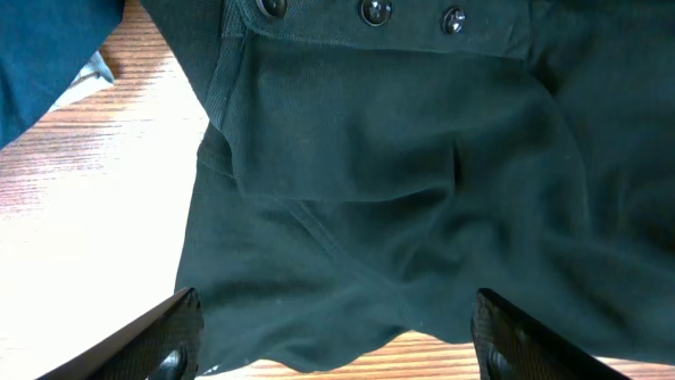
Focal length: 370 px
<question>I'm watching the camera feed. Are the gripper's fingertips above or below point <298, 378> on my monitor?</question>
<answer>above</answer>
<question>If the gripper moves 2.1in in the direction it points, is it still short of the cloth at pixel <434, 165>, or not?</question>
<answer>yep</answer>
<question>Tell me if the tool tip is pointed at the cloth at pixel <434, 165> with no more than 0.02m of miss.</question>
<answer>nope</answer>
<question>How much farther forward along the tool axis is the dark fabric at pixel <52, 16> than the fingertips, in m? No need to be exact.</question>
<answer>roughly 0.05m</answer>
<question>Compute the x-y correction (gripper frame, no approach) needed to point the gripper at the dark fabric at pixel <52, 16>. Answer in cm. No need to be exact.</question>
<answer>9cm left, 7cm up</answer>
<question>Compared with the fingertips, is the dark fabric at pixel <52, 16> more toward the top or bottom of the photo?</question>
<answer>top</answer>
